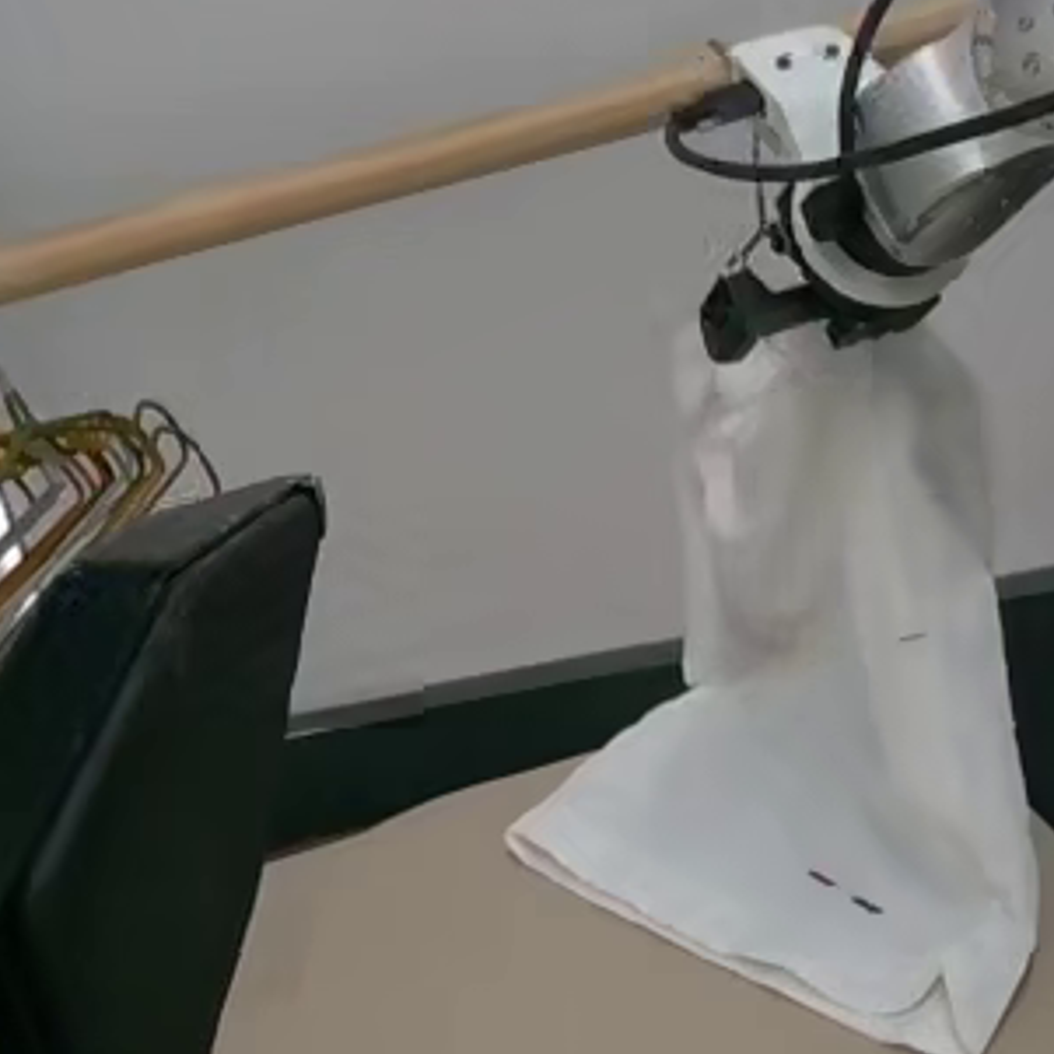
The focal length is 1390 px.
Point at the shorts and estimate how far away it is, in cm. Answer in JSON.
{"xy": [842, 625], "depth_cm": 58.8}
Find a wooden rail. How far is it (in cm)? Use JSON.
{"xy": [400, 169], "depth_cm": 66.4}
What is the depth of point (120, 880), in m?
0.067
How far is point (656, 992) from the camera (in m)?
0.498
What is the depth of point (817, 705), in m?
0.606
